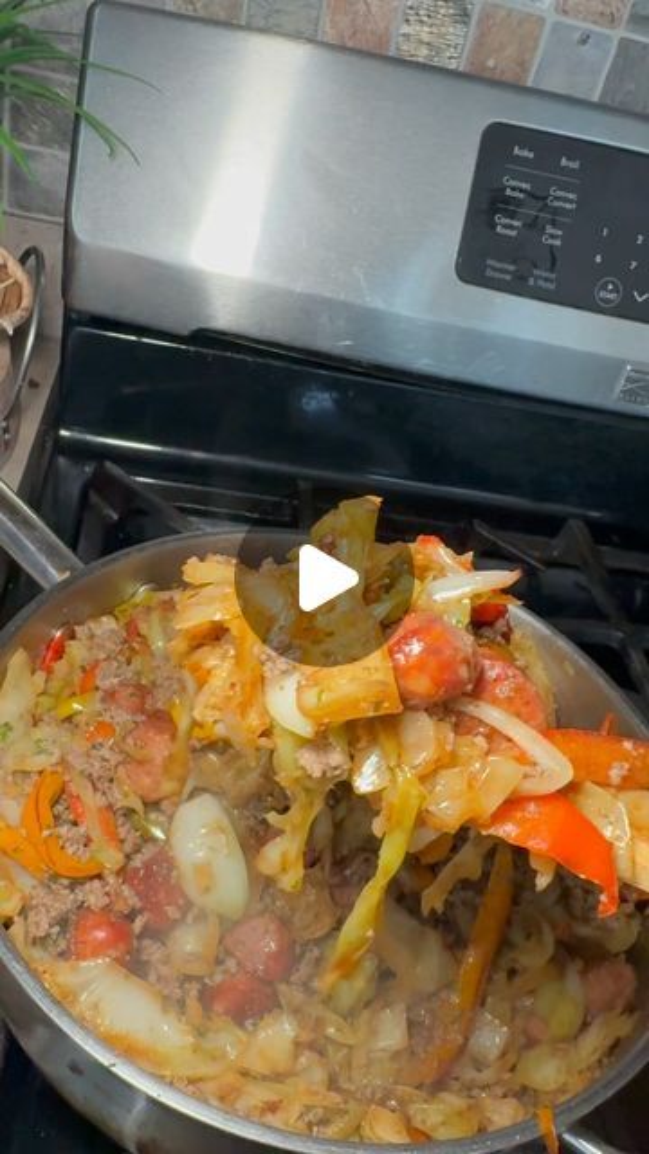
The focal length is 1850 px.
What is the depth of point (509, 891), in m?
0.729
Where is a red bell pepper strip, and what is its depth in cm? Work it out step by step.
Location: (559, 839)
Opposite edges: (505, 801), (617, 880)
Size in the image = √((617 − 505)² + (880 − 801)²) = 137 px
True size ≈ 4.7 cm
Distance = focal length × true size ÷ size in the image = 1850 × 4.7 ÷ 137 = 63.5 cm
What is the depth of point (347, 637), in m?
0.638
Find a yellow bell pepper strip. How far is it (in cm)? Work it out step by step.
Location: (469, 974)
Opposite edges: (428, 1084), (511, 851)
Size in the image = √((511 − 428)² + (1084 − 851)²) = 247 px
True size ≈ 9.6 cm
Distance = focal length × true size ÷ size in the image = 1850 × 9.6 ÷ 247 = 71.9 cm
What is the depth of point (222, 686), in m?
0.667
